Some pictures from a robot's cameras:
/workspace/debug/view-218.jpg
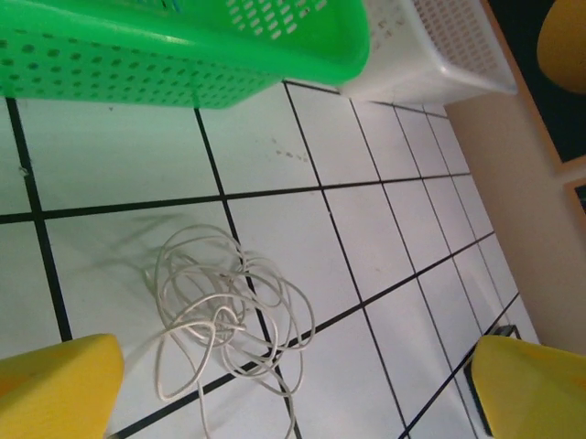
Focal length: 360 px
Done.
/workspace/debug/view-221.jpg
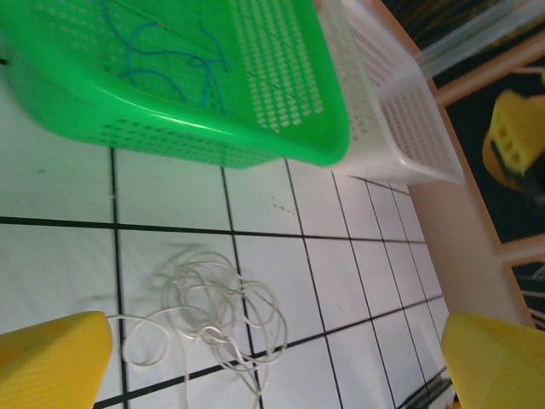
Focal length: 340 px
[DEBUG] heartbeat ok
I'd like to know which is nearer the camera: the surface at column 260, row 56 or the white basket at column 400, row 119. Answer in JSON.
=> {"result": "surface at column 260, row 56"}
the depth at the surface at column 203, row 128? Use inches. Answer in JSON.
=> {"result_in": 6.6}
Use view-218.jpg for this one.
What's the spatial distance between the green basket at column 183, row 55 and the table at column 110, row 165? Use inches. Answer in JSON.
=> {"result_in": 3.6}
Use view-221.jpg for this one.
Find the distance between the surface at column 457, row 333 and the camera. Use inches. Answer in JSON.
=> {"result_in": 3.5}
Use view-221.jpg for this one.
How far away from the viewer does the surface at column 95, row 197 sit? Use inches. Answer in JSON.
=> {"result_in": 8.4}
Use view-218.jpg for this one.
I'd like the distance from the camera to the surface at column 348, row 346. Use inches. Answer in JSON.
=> {"result_in": 10.3}
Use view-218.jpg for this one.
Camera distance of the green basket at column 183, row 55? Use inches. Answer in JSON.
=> {"result_in": 4.7}
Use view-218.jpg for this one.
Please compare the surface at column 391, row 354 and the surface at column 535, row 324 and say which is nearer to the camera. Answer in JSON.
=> {"result": "surface at column 391, row 354"}
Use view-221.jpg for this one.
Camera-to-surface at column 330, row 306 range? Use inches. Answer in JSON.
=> {"result_in": 14.0}
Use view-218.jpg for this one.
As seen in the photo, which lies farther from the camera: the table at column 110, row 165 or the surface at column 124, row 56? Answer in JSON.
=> {"result": "table at column 110, row 165"}
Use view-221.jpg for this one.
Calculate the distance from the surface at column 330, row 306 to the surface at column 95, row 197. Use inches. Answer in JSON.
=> {"result_in": 9.9}
